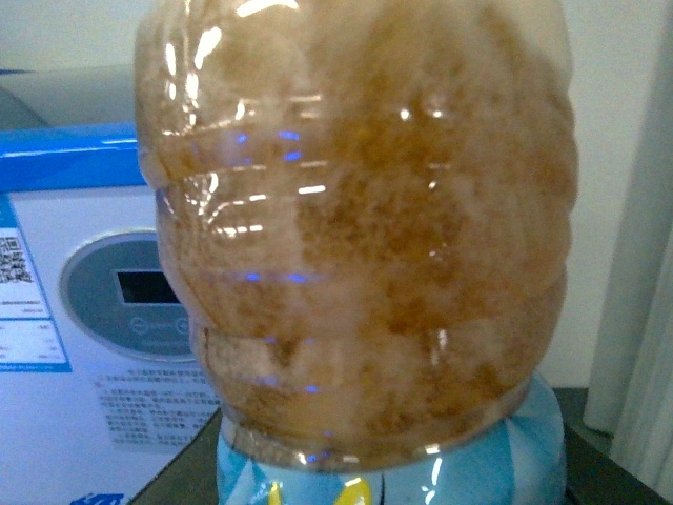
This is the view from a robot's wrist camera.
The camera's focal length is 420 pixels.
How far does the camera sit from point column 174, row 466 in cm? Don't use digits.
seven centimetres

